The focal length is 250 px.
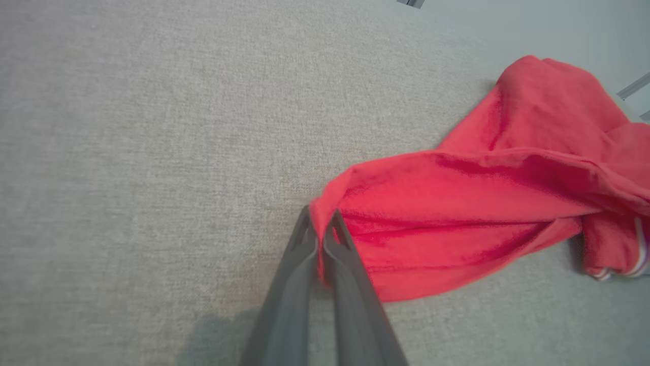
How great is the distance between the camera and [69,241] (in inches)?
3.46

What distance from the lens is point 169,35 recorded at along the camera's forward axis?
148 millimetres

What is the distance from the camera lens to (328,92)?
16.1cm

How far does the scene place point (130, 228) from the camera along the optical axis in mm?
95

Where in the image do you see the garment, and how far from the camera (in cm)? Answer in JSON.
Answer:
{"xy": [457, 203], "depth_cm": 12.6}

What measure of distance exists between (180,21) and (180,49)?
0.03m

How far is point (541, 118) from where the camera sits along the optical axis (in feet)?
0.54

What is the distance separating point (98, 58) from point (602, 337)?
1.085 feet

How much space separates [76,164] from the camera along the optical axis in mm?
100

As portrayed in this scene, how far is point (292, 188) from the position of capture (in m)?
0.12

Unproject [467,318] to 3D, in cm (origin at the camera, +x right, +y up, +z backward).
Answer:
(7.0, -6.9, -12.1)

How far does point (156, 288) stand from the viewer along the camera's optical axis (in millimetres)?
90

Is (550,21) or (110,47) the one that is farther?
(550,21)

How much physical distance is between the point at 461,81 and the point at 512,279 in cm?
16.4

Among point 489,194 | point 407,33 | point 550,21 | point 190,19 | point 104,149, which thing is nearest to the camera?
point 104,149

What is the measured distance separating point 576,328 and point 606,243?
2.09 inches

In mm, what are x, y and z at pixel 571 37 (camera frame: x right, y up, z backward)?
(725, 409, -703)

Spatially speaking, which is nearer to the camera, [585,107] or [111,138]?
[111,138]
